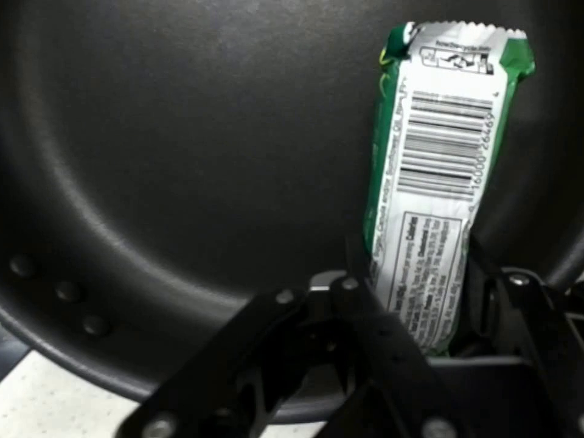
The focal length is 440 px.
Tell me the distance between point (243, 48) and the green-and-white bar located at (436, 152). Tell me briefly.
107 mm

between the green-and-white bar located at (436, 152) and point (141, 204) which is further from camera
Answer in a sentence.
Point (141, 204) sits farther back.

Of point (302, 73) and point (440, 328), which has the smaller depth? Answer in a sentence.
That's point (440, 328).

What distance is point (197, 176) from the camera at? Tell me briefly.
218 mm or so.

How far is point (302, 73) to point (376, 333)? Tell me briefly.
Around 140 mm, point to point.

